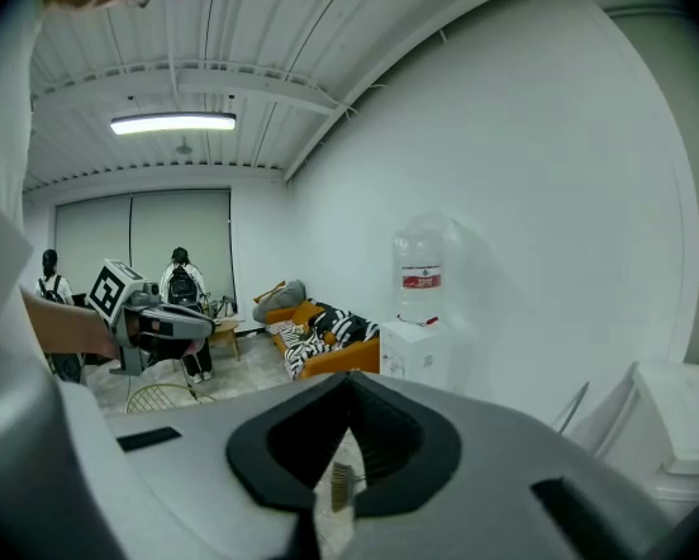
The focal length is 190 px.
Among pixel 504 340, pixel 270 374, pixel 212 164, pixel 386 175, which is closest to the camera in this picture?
pixel 504 340

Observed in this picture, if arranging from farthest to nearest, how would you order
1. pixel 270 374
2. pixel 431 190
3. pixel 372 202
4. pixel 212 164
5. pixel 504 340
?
pixel 212 164 → pixel 270 374 → pixel 372 202 → pixel 431 190 → pixel 504 340

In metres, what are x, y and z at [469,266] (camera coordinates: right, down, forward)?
(0.640, -0.071, 0.927)

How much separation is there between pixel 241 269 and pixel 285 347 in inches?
73.25

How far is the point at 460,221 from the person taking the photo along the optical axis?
0.94m

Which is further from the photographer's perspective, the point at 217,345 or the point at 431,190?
the point at 217,345

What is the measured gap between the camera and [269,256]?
317.5 cm

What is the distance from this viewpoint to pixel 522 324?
70.8 cm

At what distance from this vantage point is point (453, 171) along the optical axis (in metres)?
0.92

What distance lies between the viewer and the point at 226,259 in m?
3.05

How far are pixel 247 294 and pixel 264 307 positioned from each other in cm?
66.7

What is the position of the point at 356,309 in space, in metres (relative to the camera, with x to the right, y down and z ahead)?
(0.070, 0.300, 1.902)

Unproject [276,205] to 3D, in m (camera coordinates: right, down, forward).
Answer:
(-1.317, -1.347, 3.206)

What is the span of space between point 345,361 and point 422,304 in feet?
2.49

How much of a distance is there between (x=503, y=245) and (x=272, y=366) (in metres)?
2.44

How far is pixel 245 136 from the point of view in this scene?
2036 mm

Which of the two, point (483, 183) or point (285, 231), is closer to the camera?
point (483, 183)

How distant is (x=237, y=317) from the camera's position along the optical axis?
9.817ft

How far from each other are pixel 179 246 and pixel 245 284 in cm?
139.6

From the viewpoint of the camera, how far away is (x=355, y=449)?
104.7cm

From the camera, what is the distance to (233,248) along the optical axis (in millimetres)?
2918

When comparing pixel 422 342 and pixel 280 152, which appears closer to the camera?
pixel 422 342

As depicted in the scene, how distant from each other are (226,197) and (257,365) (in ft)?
9.66
